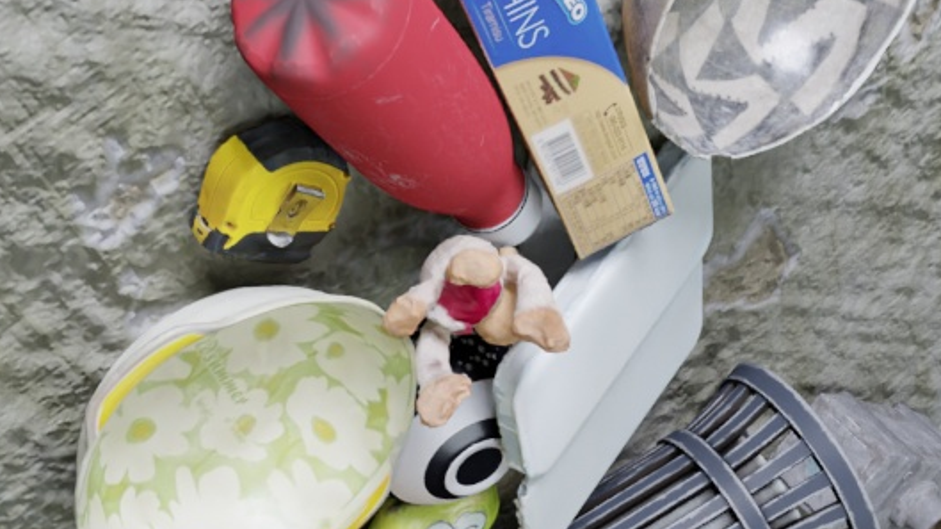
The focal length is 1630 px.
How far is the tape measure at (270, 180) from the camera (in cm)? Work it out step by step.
Edges: (199, 188), (347, 188)
True size ≈ 6.7 cm
Apparent size = 347 - 199 = 148 px
Depth = focal length · true size / apparent size = 1630 · 6.7 / 148 = 73.8 cm
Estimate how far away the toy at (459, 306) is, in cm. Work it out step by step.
Edges: (415, 405), (562, 315)
True size ≈ 8.4 cm
Apparent size = √((562 - 415)² + (405 - 315)²) = 172 px
Depth = focal length · true size / apparent size = 1630 · 8.4 / 172 = 79.6 cm
